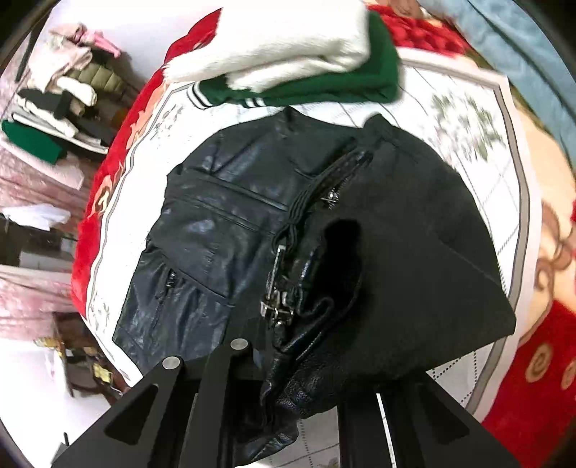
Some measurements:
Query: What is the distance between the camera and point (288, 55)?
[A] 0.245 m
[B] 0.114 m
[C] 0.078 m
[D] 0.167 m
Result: D
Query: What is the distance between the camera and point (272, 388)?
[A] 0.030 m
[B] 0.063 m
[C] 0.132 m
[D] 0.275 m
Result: B
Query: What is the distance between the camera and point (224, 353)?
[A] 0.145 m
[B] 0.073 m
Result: B
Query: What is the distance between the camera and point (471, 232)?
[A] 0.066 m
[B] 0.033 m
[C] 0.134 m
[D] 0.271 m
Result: C
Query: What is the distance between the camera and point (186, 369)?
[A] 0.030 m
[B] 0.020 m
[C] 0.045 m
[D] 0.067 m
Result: D
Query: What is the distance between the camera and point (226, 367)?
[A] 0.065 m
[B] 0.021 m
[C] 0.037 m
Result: A
